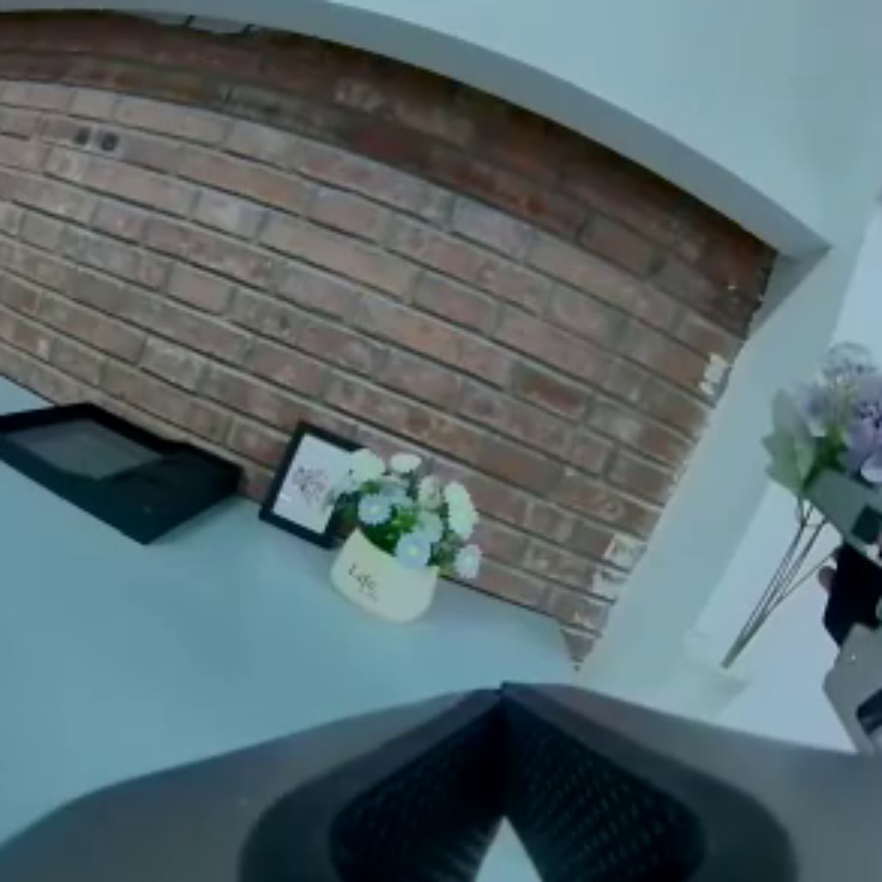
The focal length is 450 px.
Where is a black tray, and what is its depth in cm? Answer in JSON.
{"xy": [133, 480], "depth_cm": 46.8}
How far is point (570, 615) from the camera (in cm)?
71.4
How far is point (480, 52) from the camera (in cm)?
43.3
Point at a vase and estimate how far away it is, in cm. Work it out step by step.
Pixel: (368, 576)
Edges: (337, 557), (428, 603)
Apparent size = √((428 - 337)² + (603 - 557)²) = 102 px
Physical size ≈ 12.2 cm
Depth = focal length × physical size / apparent size = 450 × 12.2 / 102 = 53.8 cm
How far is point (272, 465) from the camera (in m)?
0.632
